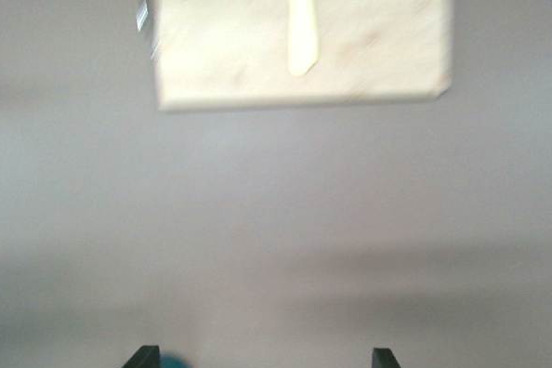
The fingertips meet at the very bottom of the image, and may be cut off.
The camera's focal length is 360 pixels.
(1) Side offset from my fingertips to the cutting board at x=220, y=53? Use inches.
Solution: Left by 2.9 inches
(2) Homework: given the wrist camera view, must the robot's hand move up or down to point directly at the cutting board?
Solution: Up
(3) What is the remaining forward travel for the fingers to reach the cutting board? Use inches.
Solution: ~11.4 inches
